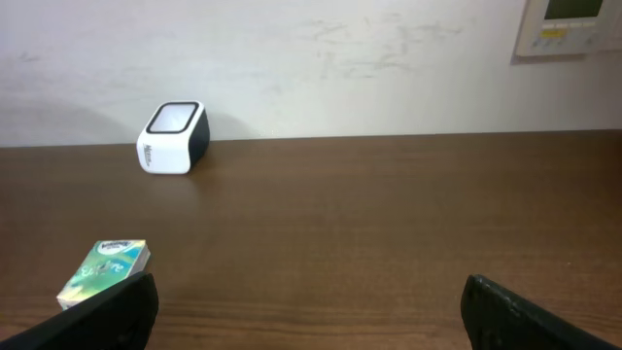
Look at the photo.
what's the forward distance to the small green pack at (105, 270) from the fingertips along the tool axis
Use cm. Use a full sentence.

The small green pack at (105, 270) lies ahead of the gripper tips, along the gripper axis, by 16.5 centimetres.

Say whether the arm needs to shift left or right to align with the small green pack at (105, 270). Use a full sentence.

For alignment with the small green pack at (105, 270), the direction of travel is left.

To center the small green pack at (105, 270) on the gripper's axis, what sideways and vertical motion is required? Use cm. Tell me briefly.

Go 19.9 centimetres to the left and 14.2 centimetres down.

